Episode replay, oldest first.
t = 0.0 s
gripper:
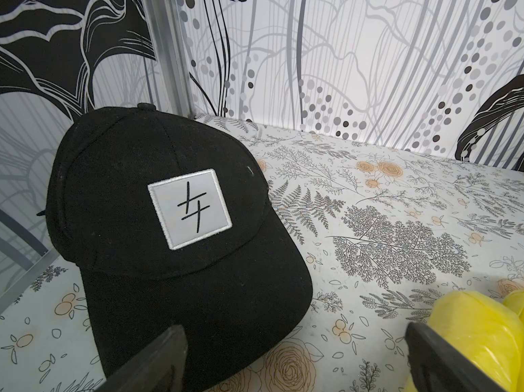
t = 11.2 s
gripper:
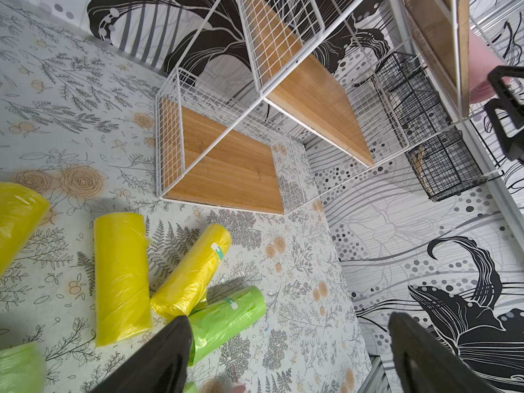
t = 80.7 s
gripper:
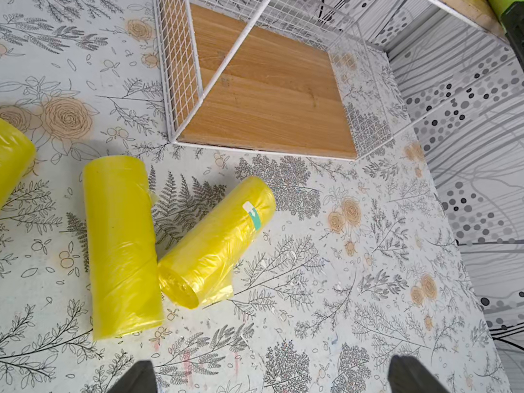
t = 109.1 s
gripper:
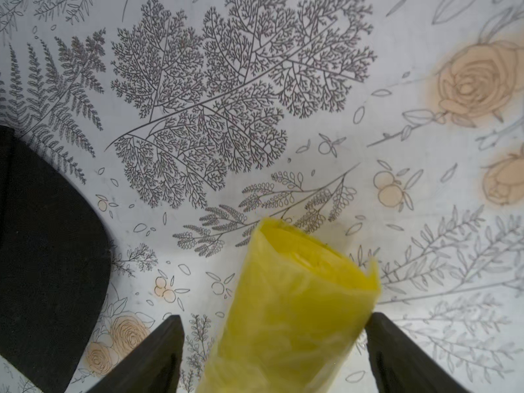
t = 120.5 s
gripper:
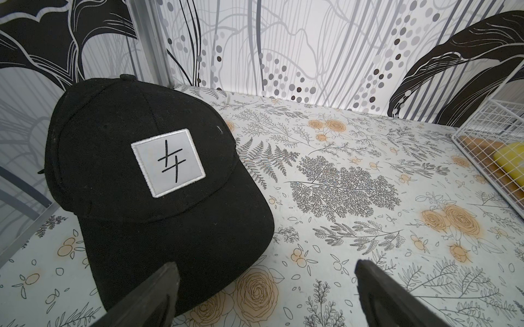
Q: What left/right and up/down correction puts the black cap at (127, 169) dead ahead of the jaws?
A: left by 0.118 meters, then up by 0.013 meters
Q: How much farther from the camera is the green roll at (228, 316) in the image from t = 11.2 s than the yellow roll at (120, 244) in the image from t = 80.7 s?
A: 0.065 meters
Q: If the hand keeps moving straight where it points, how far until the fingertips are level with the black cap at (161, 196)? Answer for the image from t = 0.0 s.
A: 0.091 meters
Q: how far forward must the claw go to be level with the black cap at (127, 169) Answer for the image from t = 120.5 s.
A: 0.077 meters
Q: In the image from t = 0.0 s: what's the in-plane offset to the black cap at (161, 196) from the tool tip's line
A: left by 0.098 meters, then up by 0.016 meters
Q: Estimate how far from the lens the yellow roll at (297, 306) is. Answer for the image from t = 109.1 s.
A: 0.072 meters
